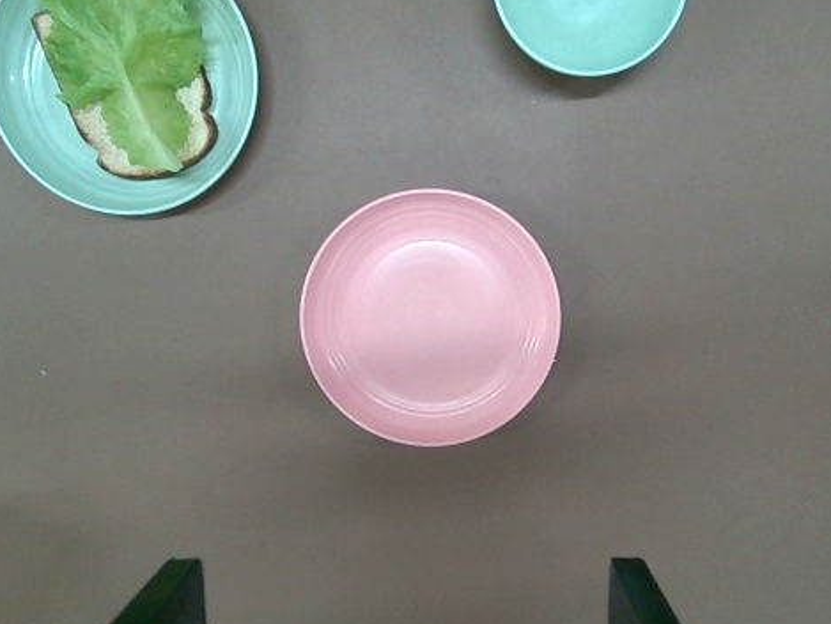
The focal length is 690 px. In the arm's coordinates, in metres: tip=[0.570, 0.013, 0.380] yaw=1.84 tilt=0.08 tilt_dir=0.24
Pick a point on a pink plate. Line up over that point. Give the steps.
Pink plate: pixel (429, 298)
Where the gripper would land: (440, 312)
Gap right in the picture ≈ -0.008 m
Gap up in the picture ≈ 0.012 m
Picture right, in the arm's axes = (cos(yaw), sin(yaw)) = (cos(1.84), sin(1.84)) = (-0.266, 0.964)
Picture up, in the arm's axes = (-sin(yaw), cos(yaw)) = (-0.964, -0.266)
Move = gap right · picture right + gap up · picture up = -0.008 · (-0.266, 0.964) + 0.012 · (-0.964, -0.266) = (-0.009, -0.011) m
New position = tip + move = (0.570, 0.013) + (-0.009, -0.011) = (0.561, 0.002) m
Distance to move = √((-0.009)² + (-0.011)²) = 0.014 m
Lined up before the move (within 0.02 m)? 0.014 < 0.02, so yes
